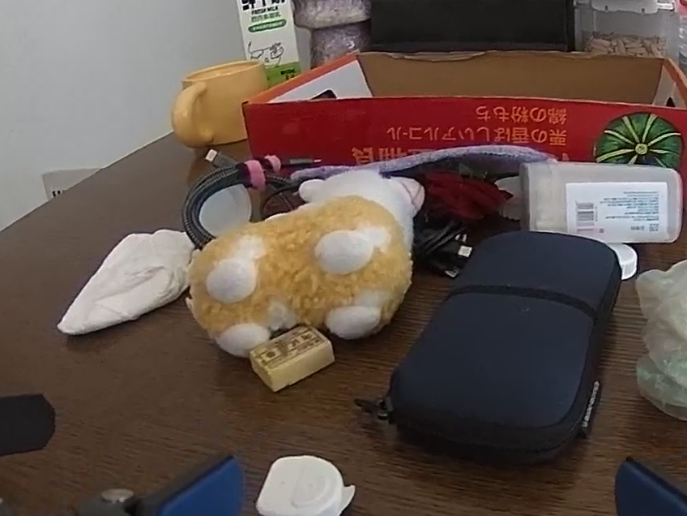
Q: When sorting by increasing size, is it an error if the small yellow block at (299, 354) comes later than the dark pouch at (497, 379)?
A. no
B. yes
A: B. yes
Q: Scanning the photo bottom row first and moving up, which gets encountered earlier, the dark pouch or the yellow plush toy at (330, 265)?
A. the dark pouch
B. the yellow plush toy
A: A. the dark pouch
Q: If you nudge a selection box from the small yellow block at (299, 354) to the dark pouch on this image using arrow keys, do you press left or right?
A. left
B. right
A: B. right
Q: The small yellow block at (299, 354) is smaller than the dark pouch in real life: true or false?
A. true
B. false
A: A. true
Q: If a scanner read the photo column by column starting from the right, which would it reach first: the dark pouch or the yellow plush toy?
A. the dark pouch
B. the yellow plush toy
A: A. the dark pouch
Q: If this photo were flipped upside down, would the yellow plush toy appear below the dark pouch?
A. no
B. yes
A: B. yes
